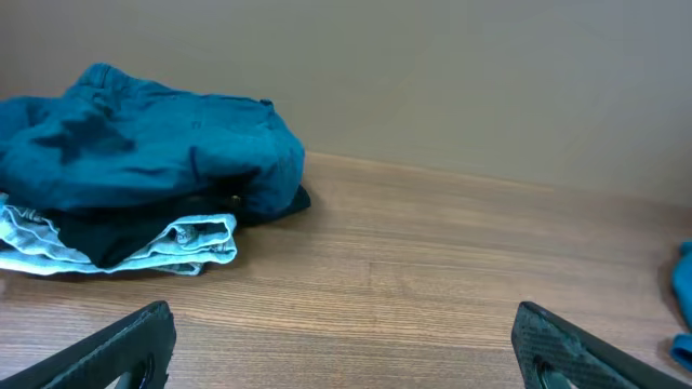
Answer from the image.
Q1. I need the actual distance from the plain wall at [431, 76] to the point at [51, 89], not the on-screen one. (in m) Digits only.
A1. 0.590

Q2. The point at [534, 365] and the point at [184, 83]: which one is nearer to the camera?
A2. point at [534, 365]

Q3. Tell me how far into the scene the plain wall at [431, 76] sits, measured from the camera. (in m) Digits only.
A3. 0.557

Q4. Calculate the distance from the point at [390, 102] to the point at [591, 145]. (in m) Digits only.
A4. 0.385

